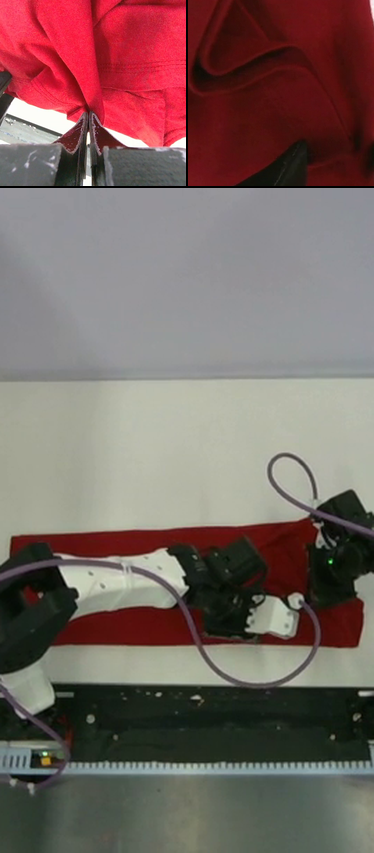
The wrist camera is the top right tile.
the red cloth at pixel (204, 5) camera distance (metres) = 0.124
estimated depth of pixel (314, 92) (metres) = 0.132
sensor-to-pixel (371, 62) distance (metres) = 0.125
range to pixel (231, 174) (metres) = 0.154
